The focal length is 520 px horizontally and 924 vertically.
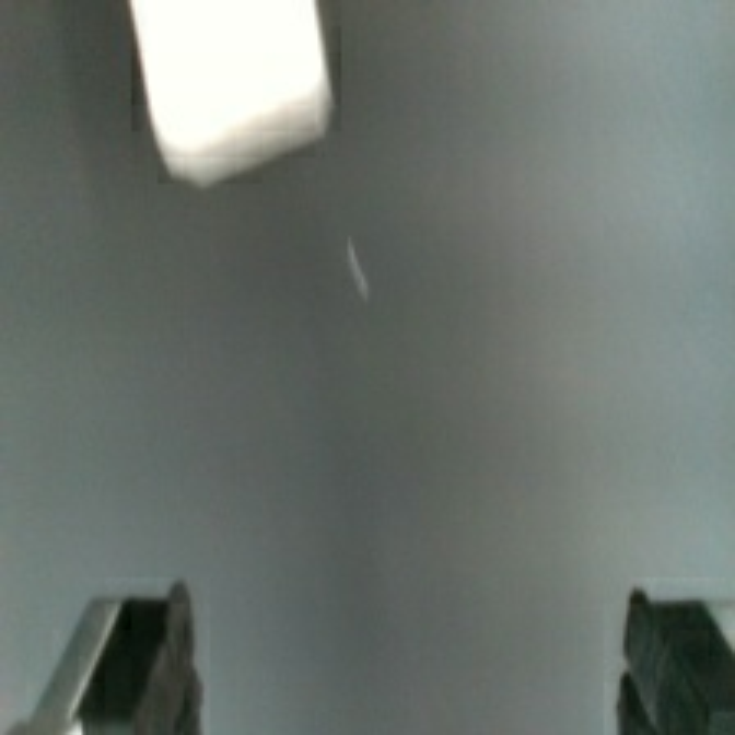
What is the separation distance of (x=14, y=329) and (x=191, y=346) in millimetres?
42

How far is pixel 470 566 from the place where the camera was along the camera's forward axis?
0.483ft

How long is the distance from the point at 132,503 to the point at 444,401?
0.08 m

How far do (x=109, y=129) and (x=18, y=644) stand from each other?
7.8 cm

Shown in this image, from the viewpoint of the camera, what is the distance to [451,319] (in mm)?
142

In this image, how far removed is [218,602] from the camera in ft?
0.46

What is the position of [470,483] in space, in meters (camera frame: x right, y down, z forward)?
(0.028, 0.019, 0.146)

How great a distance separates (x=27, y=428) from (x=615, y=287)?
6.20 inches

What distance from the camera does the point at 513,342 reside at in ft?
0.47

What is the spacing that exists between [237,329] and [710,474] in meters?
0.14

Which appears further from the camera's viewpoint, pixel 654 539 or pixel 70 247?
pixel 654 539

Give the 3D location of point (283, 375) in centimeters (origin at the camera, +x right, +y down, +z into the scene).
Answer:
(-2.4, 0.2, 13.8)

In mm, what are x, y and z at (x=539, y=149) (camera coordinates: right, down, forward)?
(46, -33, 142)

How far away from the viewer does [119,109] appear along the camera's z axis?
5.07 inches

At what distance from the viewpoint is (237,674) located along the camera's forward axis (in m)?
0.14

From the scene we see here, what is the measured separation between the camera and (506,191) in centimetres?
14.1

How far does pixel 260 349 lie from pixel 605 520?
0.335 ft

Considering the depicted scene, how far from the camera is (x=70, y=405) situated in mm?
132

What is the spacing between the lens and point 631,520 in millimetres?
152
